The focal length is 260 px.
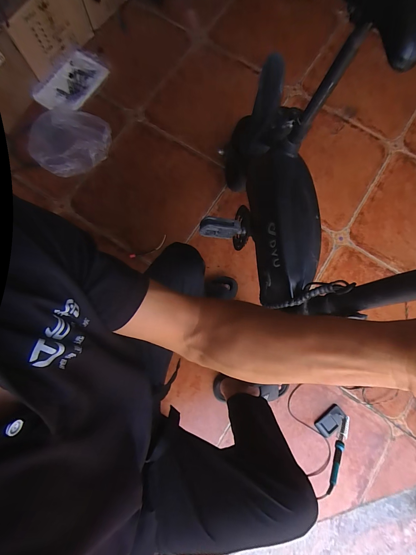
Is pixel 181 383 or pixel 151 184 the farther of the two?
pixel 151 184

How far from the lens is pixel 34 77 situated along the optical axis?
1.01m

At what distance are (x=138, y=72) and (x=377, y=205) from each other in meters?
1.20

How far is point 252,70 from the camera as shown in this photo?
1145 mm

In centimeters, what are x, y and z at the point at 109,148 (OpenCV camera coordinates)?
(-38.3, -50.2, 100.9)

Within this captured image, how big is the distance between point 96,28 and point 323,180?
1143 millimetres

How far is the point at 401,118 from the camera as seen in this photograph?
43.74 inches

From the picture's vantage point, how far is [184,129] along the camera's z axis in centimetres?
111.7

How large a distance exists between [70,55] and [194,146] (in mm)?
647

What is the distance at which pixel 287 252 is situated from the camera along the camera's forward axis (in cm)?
54.5

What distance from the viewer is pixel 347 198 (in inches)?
40.79

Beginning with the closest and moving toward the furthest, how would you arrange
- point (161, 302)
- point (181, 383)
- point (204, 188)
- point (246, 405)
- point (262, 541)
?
point (161, 302)
point (262, 541)
point (246, 405)
point (181, 383)
point (204, 188)

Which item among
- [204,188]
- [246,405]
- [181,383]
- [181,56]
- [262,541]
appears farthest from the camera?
[181,56]

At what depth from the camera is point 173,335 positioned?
0.991 ft

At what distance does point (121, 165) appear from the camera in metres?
1.03

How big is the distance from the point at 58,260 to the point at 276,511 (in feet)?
1.73

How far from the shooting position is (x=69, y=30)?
1.03 meters

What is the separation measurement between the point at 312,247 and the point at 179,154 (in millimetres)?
732

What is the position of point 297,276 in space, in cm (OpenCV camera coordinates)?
(18.4, -0.2, 53.0)

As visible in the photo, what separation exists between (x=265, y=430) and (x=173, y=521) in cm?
30.3

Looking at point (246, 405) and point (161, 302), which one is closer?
point (161, 302)

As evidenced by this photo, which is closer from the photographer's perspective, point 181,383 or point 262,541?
point 262,541

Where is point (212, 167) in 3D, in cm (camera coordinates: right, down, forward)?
(1.9, -44.0, 103.8)
